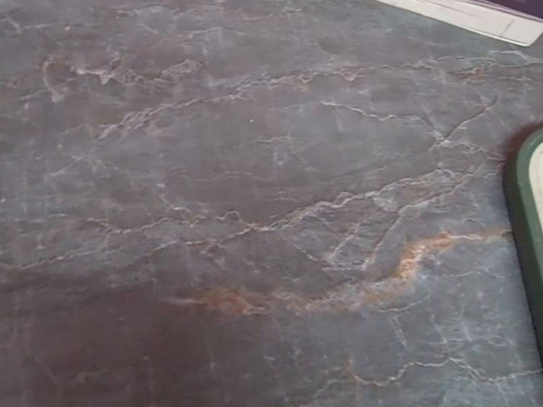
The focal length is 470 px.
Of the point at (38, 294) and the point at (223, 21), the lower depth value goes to the point at (38, 294).
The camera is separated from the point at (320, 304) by 19.0 centimetres.
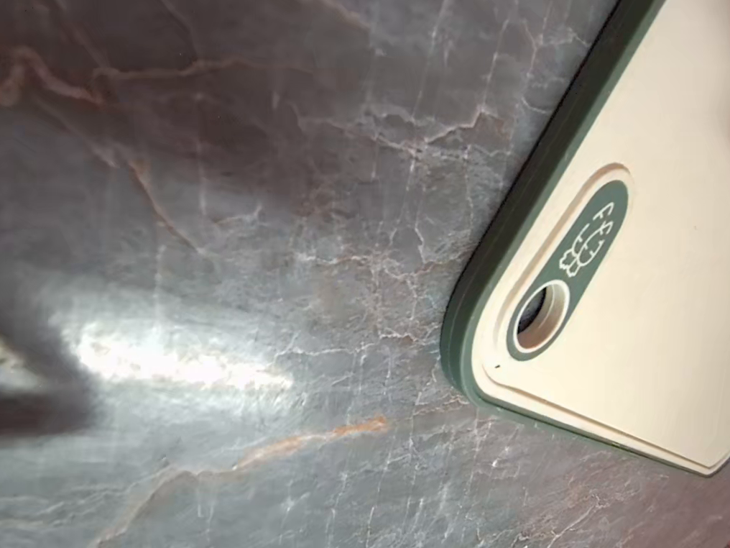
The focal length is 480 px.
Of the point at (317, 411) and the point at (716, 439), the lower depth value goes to the point at (317, 411).
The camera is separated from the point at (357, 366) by 14.8 centimetres.
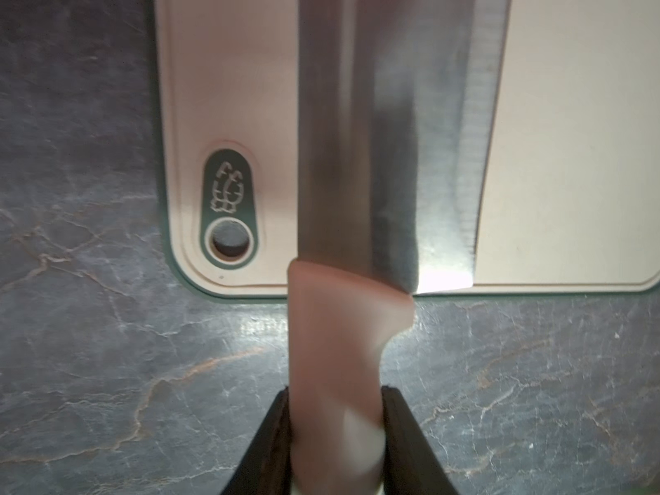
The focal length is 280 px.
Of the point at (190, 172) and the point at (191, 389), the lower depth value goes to the point at (190, 172).
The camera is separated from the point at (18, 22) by 13.6 centimetres.
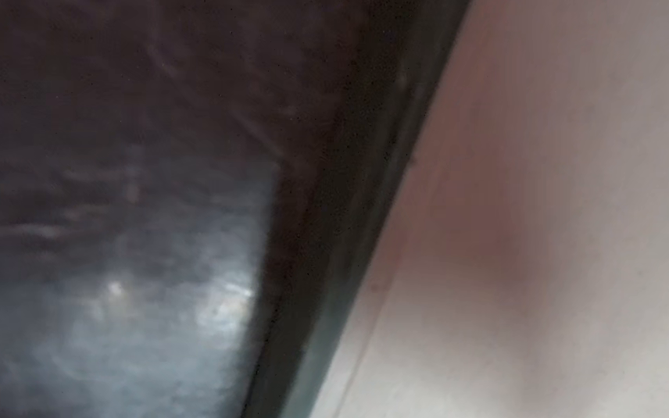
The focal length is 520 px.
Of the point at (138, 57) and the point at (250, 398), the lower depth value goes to the point at (138, 57).
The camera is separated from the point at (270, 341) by 7.5 centimetres.
